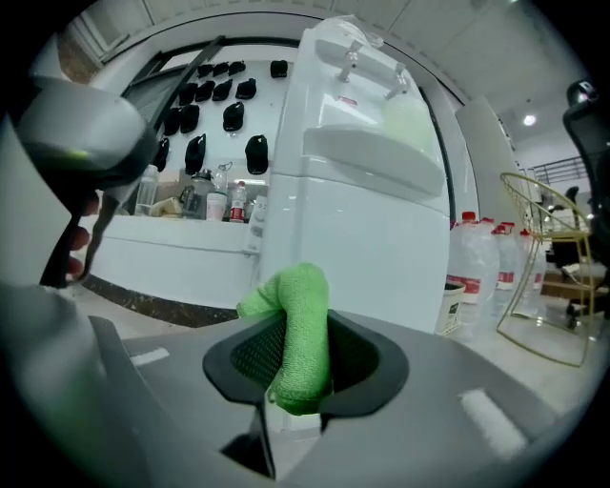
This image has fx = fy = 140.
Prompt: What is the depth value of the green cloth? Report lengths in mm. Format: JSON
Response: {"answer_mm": 91}

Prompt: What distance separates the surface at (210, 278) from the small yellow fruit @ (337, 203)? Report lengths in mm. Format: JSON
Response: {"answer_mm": null}

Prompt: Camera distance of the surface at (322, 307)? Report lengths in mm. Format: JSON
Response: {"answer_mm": 98}

